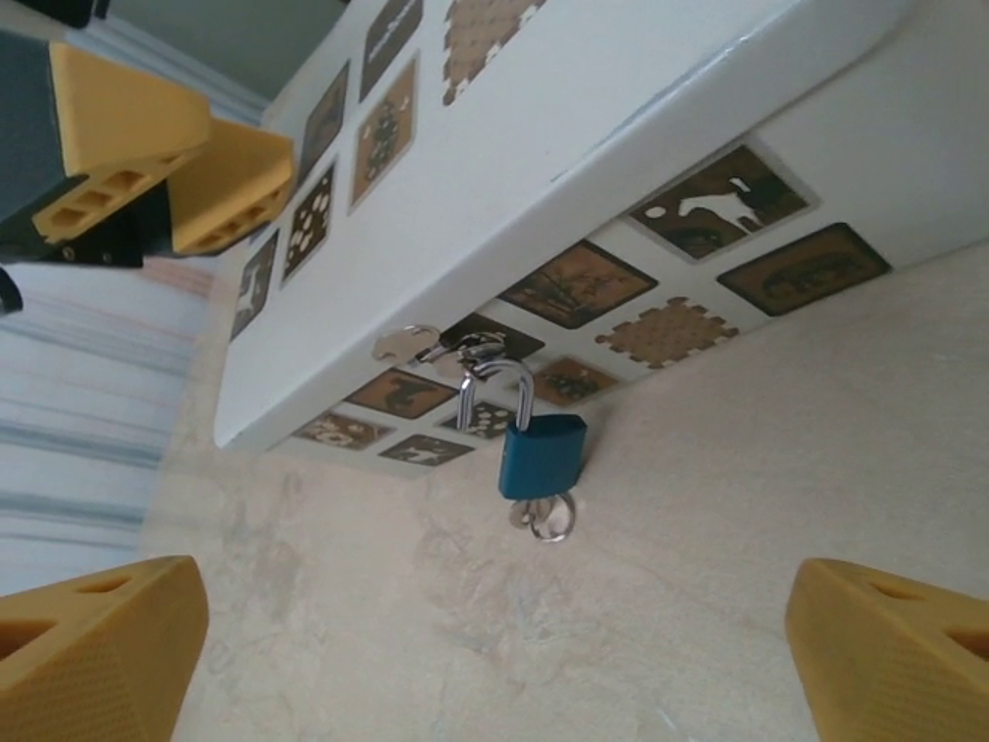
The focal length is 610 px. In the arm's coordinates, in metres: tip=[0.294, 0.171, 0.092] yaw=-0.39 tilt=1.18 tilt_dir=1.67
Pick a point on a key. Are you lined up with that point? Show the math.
Key: pixel (540, 517)
Where the gripper would land if lowered straight down: (758, 620)
Error right in the picture ≈ -0.070 m
Error up in the picture ≈ 0.036 m
Picture right, in the arm's axes = (cos(yaw), sin(yaw)) = (cos(-0.39), sin(-0.39)) = (0.925, -0.380)
Picture up, in the arm's axes = (-sin(yaw), cos(yaw)) = (0.380, 0.925)
Move = error right × picture right + error up × picture up = -0.070 × (0.925, -0.380) + 0.036 × (0.380, 0.925) = (-0.051, 0.060) m
New position = tip + move = (0.294, 0.171) + (-0.051, 0.060) = (0.243, 0.231) m
Distance to move = √((-0.051)² + 0.060²) = 0.079 m
Lined up (within 0.02 m)? 0.079 ≥ 0.02, so no
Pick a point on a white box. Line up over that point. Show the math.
White box: pixel (618, 139)
Where the gripper would land if lowered straight down: (758, 620)
Error right in the picture ≈ 0.034 m (measured parallel to the ground, though from here the point appears left of the landing spot)
Error up in the picture ≈ 0.064 m
Picture right, in the arm's axes = (cos(yaw), sin(yaw)) = (cos(-0.39), sin(-0.39)) = (0.925, -0.380)
Picture up, in the arm's axes = (-sin(yaw), cos(yaw)) = (0.380, 0.925)
Move = error right × picture right + error up × picture up = 0.034 × (0.925, -0.380) + 0.064 × (0.380, 0.925) = (0.056, 0.046) m
New position = tip + move = (0.294, 0.171) + (0.056, 0.046) = (0.350, 0.217) m
Distance to move = √(0.056² + 0.046²) = 0.072 m
Lined up already (within 0.02 m)? 0.072 ≥ 0.02, so no
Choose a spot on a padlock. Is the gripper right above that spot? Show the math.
Padlock: pixel (543, 455)
Where the gripper would land if lowered straight down: (758, 620)
Error right in the picture ≈ -0.047 m
Error up in the picture ≈ 0.048 m
Picture right, in the arm's axes = (cos(yaw), sin(yaw)) = (cos(-0.39), sin(-0.39)) = (0.925, -0.380)
Picture up, in the arm's axes = (-sin(yaw), cos(yaw)) = (0.380, 0.925)
Move = error right × picture right + error up × picture up = -0.047 × (0.925, -0.380) + 0.048 × (0.380, 0.925) = (-0.025, 0.062) m
New position = tip + move = (0.294, 0.171) + (-0.025, 0.062) = (0.269, 0.233) m
Distance to move = √((-0.025)² + 0.062²) = 0.067 m
Lined up (within 0.02 m)? 0.067 ≥ 0.02, so no
